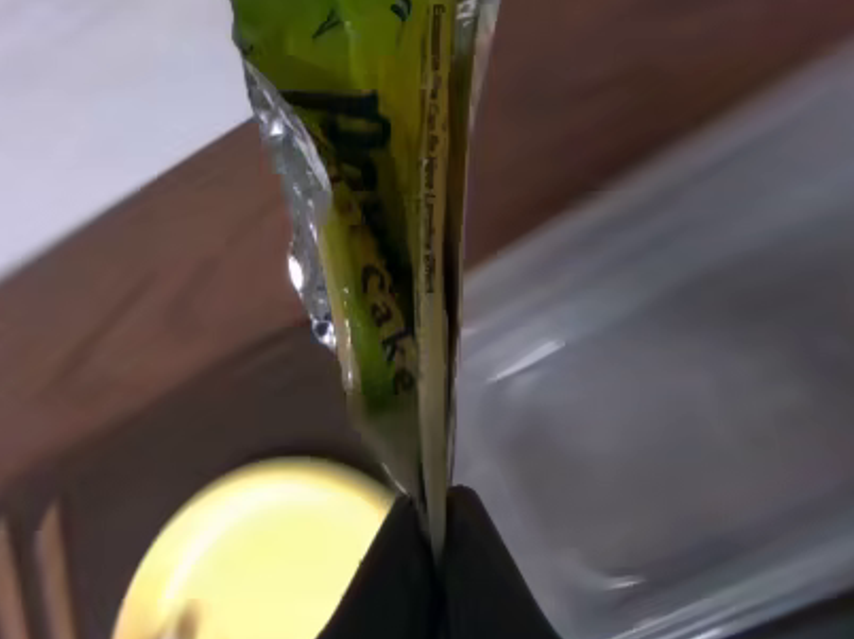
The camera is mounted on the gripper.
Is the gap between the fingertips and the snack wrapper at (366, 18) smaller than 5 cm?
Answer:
No.
